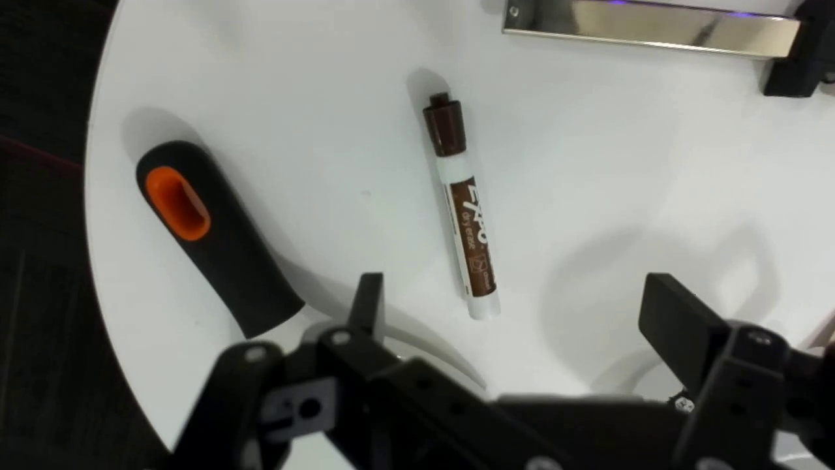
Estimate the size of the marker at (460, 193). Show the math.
Real size ≈ 12.2 cm
Edges: (438, 93), (489, 317)
Apparent size = √((489 − 438)² + (317 − 93)²) = 230 px
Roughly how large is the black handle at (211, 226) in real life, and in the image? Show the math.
Real size ≈ 10.2 cm
Edges: (156, 147), (280, 323)
Apparent size = √((280 − 156)² + (323 − 147)²) = 215 px
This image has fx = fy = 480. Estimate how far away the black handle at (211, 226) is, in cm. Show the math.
Distance from the camera = focal length × real size / apparent size = 480 × 10.2 / 215 = 22.8 cm
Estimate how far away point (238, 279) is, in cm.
23.7
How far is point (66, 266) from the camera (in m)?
1.106
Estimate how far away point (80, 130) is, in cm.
98.5
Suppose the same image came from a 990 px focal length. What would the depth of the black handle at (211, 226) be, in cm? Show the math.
Distance from the camera = focal length × real size / apparent size = 990 × 10.2 / 215 = 47.0 cm
